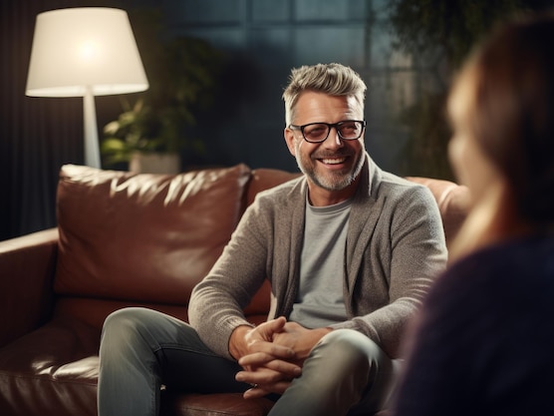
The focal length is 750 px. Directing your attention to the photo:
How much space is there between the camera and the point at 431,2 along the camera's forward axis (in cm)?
365

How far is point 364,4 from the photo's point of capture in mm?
4333

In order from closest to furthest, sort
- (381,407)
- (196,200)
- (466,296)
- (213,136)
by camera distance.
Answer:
(466,296)
(381,407)
(196,200)
(213,136)

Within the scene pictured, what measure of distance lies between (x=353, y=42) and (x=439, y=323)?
392 centimetres

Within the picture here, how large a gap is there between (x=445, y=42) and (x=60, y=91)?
190 cm

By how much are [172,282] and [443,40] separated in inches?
85.5

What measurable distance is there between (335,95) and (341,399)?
76cm

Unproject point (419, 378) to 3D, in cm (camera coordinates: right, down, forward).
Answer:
(13, 15, 66)

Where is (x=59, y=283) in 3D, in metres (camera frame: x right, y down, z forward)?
(-0.69, 0.24, 2.38)

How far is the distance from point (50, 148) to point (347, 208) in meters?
2.57

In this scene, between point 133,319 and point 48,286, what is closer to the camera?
point 133,319

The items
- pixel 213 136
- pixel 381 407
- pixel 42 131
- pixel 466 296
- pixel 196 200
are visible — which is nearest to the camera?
pixel 466 296

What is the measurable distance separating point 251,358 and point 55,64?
166 cm

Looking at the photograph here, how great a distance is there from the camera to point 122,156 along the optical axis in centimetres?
408

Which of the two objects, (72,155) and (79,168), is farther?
(72,155)

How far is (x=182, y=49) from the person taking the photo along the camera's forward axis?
4.20m

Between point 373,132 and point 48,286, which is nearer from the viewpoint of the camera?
point 48,286

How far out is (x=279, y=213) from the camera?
1.92m

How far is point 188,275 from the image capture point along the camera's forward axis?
222 centimetres

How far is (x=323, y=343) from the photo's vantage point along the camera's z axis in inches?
58.2

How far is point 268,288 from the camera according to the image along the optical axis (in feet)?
7.21

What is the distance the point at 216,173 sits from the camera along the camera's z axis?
2.34 meters

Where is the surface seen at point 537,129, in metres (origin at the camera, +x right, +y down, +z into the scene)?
(0.22, -0.07, 0.63)
